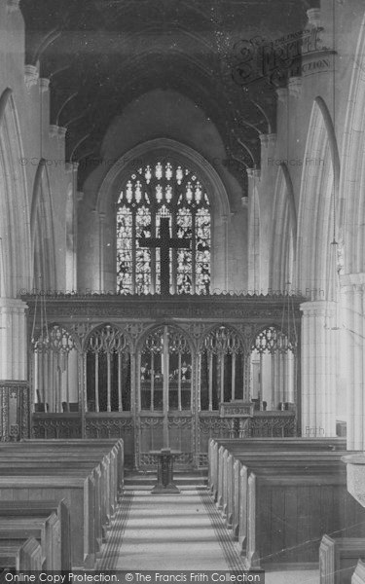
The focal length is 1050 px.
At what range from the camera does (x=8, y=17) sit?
16.5 meters

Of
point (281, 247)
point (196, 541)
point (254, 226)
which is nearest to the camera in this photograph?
point (196, 541)

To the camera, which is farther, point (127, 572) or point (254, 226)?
point (254, 226)

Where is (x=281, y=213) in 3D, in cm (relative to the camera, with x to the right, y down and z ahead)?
(209, -165, 2209)

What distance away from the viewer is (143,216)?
92.9 ft

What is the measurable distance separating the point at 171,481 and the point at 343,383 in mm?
6981

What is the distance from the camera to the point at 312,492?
8.48 m

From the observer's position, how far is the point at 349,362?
15.1 metres

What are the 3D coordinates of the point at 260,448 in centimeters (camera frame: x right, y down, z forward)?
(98, 197, 1318)

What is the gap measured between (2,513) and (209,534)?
444 cm

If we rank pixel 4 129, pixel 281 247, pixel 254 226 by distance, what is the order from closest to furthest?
1. pixel 4 129
2. pixel 281 247
3. pixel 254 226

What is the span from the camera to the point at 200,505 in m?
13.0

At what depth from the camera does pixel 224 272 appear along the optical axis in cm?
2777

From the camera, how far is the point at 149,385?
20531 millimetres

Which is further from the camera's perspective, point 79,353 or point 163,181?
point 163,181

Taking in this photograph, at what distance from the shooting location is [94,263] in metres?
27.2

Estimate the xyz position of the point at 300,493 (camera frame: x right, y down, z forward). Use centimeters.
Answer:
(96, 164, 849)

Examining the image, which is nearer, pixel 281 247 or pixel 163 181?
pixel 281 247

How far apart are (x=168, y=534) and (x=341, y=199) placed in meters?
6.76

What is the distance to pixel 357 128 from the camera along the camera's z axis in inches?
590

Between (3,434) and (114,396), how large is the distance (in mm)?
6123

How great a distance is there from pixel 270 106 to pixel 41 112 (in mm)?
4863

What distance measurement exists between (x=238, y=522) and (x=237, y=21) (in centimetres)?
1144
